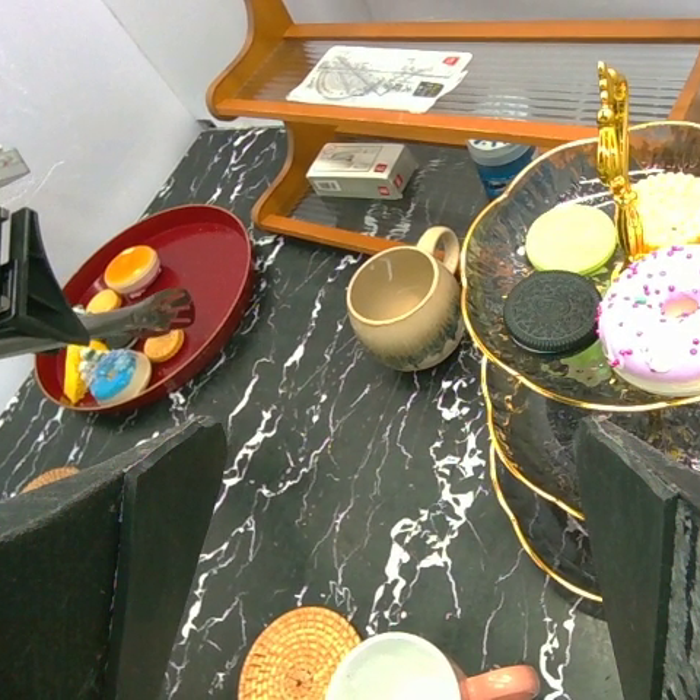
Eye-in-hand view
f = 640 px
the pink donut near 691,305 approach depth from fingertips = 9 cm
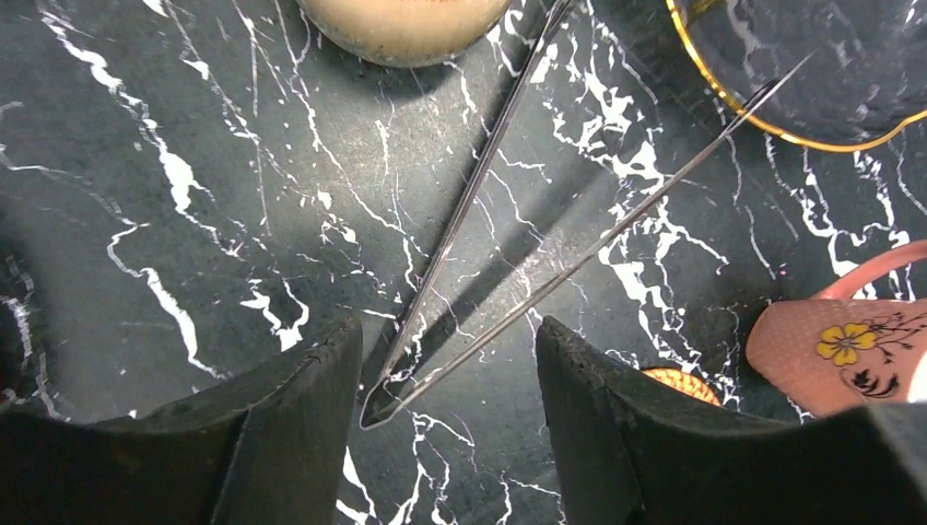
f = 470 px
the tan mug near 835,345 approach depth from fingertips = 4 cm
